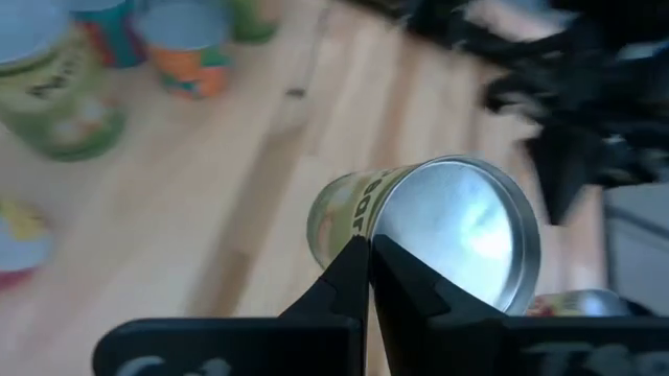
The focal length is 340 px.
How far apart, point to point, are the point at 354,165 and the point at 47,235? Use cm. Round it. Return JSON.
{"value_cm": 34}

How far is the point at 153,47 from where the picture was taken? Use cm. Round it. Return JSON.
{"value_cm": 23}

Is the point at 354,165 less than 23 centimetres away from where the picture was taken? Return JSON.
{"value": false}

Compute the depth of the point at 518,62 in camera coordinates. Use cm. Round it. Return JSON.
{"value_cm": 62}

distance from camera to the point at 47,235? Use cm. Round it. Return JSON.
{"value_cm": 22}

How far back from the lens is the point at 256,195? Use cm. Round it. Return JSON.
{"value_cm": 42}

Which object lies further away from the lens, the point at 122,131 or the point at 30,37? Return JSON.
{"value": "point at 122,131"}

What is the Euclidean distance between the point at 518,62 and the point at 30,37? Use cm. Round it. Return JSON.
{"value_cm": 68}

